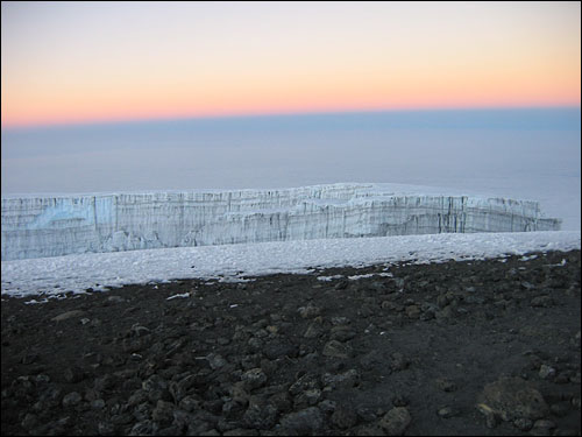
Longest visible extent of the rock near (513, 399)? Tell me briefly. About 0.42 m.
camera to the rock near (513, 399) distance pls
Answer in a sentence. That's 4.54 m.
